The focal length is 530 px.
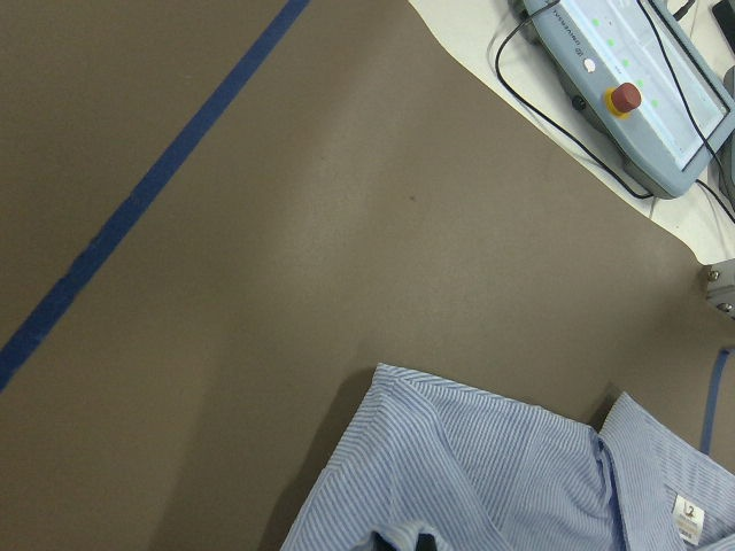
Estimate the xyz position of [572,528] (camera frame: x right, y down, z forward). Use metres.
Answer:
(0.118, 0.145, 0.308)

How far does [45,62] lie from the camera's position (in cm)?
24.9

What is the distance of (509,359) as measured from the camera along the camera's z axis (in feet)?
1.063

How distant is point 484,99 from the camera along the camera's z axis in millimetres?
372

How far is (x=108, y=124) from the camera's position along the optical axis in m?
0.254

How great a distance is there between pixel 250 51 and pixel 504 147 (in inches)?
7.02

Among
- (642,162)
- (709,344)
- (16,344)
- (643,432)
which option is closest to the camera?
(16,344)

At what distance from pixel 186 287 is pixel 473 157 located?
20.4cm

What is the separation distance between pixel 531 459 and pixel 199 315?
203mm

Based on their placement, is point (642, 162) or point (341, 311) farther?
point (642, 162)

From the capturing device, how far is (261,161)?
284 millimetres

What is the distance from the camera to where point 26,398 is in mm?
212

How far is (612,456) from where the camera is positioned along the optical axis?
0.329m

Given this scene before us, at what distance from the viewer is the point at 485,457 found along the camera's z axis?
298 millimetres

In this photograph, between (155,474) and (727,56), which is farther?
(727,56)

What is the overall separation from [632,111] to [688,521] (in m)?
0.410

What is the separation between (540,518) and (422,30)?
0.314m

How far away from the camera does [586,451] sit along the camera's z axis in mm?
328

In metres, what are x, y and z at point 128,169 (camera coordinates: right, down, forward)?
(-0.114, -0.052, 0.253)

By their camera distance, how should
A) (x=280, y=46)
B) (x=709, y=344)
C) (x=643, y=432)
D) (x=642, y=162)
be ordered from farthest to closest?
(x=642, y=162) → (x=709, y=344) → (x=643, y=432) → (x=280, y=46)

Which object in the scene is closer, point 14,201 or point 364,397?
point 14,201

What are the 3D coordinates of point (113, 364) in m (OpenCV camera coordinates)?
(-0.109, 0.037, 0.229)

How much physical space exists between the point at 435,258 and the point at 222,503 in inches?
6.86
